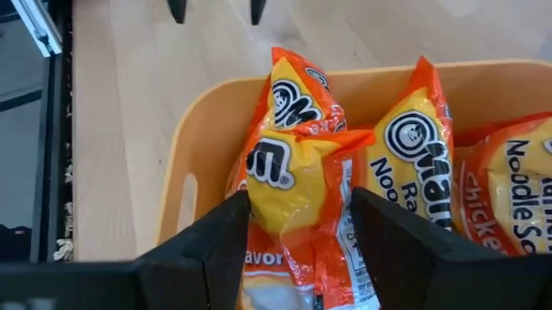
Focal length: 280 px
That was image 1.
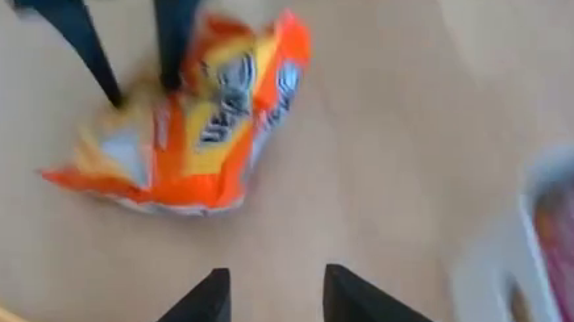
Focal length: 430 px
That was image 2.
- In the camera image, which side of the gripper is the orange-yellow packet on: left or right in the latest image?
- left
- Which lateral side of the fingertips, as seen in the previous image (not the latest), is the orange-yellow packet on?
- right
